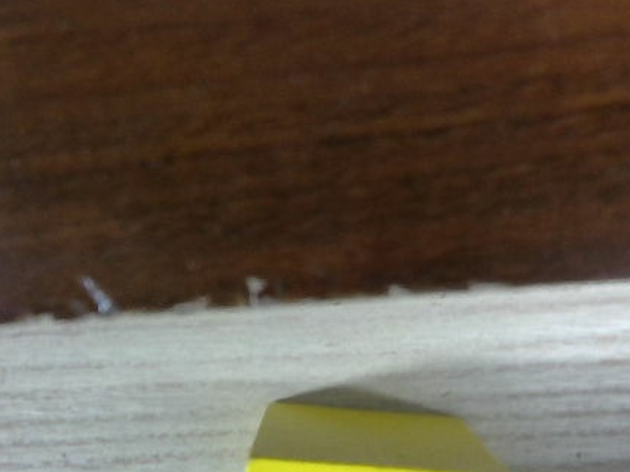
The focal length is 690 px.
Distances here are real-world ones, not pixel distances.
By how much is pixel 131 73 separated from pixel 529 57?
5.1 cm

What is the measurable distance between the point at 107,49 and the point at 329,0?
0.095 ft

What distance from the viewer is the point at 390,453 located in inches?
5.23

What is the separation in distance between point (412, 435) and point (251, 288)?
0.076m

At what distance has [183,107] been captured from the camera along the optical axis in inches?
3.48

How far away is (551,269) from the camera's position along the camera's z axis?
87 mm

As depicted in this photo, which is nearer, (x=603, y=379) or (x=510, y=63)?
(x=510, y=63)

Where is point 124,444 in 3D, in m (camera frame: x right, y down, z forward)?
(-0.048, 0.052, 0.168)

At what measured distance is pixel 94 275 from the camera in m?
0.087

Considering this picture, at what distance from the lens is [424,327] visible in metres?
0.168

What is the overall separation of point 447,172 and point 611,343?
0.104 meters

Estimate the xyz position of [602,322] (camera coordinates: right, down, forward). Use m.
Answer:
(0.070, 0.021, 0.168)

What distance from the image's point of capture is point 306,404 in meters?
0.168

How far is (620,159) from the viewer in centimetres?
8.7

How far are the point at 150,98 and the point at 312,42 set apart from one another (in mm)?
22

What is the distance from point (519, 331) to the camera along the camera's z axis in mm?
168

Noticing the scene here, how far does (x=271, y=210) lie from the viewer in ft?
0.287

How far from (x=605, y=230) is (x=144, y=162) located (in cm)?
5.9

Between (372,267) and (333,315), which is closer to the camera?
(372,267)

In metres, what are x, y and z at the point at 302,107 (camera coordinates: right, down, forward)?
(-0.002, -0.016, 0.088)

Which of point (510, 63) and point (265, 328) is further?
point (265, 328)
